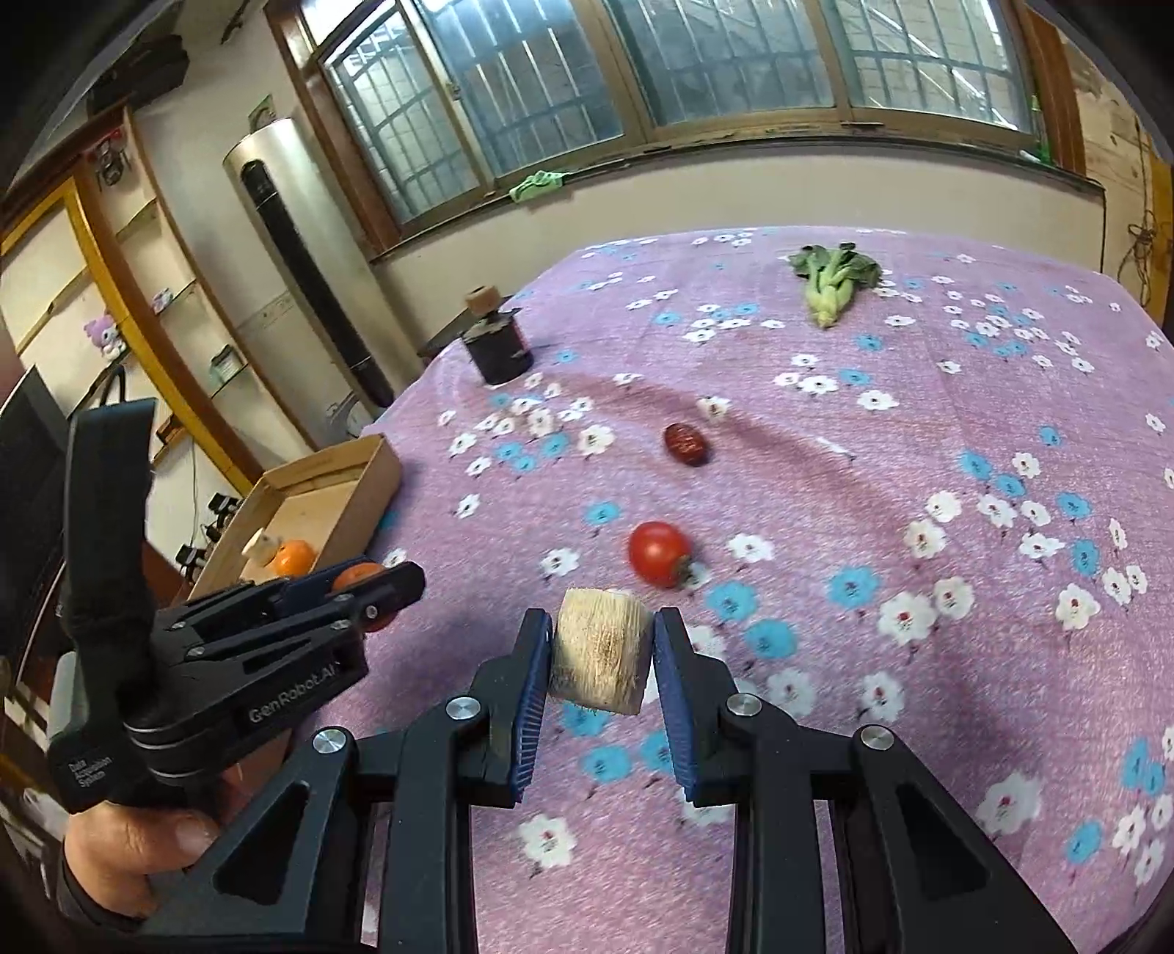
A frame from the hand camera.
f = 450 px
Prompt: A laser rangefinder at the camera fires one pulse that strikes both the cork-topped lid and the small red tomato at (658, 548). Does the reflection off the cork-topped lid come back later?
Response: yes

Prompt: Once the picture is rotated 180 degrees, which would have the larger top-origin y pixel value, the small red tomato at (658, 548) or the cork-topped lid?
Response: the cork-topped lid

